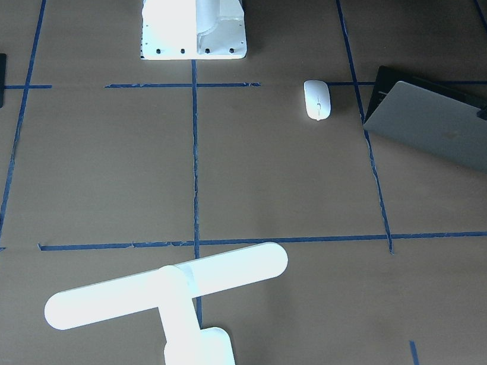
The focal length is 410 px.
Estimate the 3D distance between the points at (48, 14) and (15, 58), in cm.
15.9
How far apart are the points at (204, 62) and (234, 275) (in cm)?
70.3
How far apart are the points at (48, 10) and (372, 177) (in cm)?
92.2
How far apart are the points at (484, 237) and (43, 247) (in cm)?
91.4
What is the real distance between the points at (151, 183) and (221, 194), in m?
0.154
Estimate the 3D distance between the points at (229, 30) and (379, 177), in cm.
53.0
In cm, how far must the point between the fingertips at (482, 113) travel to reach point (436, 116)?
7.7
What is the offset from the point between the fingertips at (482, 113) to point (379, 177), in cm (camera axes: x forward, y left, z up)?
19.1, 11.0, -10.7
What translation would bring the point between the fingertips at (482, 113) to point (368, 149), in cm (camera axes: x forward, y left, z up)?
21.4, 12.7, -4.1
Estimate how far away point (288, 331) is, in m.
0.774
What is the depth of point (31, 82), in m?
0.974
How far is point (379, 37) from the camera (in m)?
1.088
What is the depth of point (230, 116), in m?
0.966
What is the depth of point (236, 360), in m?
0.742
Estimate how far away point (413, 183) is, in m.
0.919
